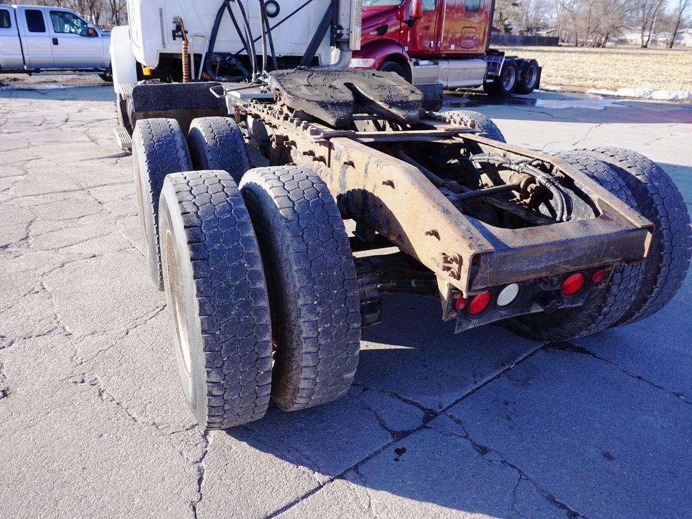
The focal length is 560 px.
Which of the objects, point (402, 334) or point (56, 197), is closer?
point (402, 334)

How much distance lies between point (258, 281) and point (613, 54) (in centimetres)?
4966

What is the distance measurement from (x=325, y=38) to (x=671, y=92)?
1422cm

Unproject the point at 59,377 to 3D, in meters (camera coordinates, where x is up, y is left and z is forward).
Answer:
(-0.65, 1.57, 3.03)

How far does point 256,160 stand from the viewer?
5.87 meters

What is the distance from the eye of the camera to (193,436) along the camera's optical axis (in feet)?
8.71

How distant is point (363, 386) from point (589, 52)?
50.9m

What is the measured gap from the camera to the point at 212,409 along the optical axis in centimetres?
238

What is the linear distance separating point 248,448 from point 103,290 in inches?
80.3

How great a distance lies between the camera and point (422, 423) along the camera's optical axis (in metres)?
2.80

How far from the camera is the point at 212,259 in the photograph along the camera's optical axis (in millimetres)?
2242

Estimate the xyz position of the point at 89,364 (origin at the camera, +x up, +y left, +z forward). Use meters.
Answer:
(-0.60, 1.47, 3.16)

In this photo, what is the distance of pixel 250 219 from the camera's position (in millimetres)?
2410

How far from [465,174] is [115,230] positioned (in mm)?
3293

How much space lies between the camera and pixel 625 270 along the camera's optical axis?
2.96 metres

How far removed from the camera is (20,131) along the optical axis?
953 centimetres

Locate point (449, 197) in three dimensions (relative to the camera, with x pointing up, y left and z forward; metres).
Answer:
(0.31, -0.51, 2.76)

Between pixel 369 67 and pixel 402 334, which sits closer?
pixel 402 334

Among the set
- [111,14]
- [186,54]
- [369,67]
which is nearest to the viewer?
[186,54]

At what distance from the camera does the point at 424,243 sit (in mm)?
2365

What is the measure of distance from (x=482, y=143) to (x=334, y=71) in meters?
1.61

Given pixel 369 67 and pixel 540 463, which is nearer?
pixel 540 463

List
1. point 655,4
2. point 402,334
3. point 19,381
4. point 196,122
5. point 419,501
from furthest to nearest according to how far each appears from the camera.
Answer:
point 655,4 > point 196,122 > point 402,334 > point 19,381 > point 419,501
